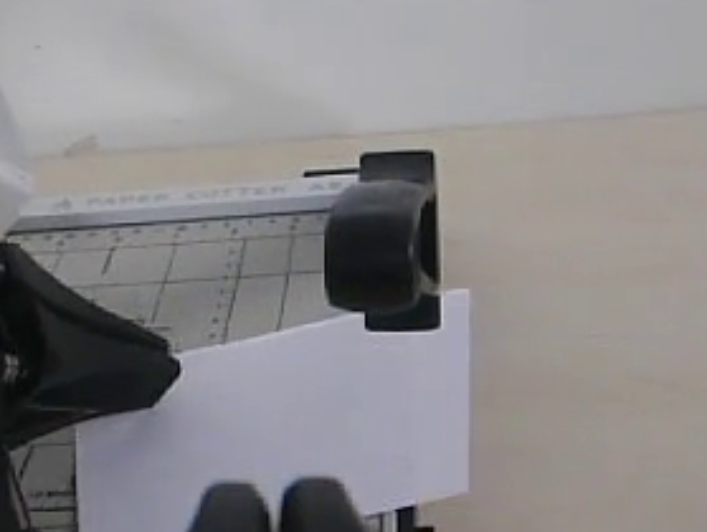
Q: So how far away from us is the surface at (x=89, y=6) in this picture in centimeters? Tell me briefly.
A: Estimated at 66.8 centimetres.
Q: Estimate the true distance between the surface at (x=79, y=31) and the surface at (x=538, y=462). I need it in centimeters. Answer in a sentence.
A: I get 37.3 centimetres.
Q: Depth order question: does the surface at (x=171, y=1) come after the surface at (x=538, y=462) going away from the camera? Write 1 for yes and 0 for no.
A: 1
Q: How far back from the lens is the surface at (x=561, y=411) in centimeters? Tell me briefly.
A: 46.9 centimetres.
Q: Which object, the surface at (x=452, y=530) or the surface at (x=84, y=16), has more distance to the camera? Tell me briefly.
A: Farther: the surface at (x=84, y=16)
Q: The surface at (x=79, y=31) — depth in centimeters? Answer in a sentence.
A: I'd say 67.7 centimetres.
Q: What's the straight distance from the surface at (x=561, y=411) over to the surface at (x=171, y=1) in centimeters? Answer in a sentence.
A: It's about 32.6 centimetres.
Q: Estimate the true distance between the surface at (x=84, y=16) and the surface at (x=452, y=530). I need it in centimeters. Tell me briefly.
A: ~38.2 centimetres
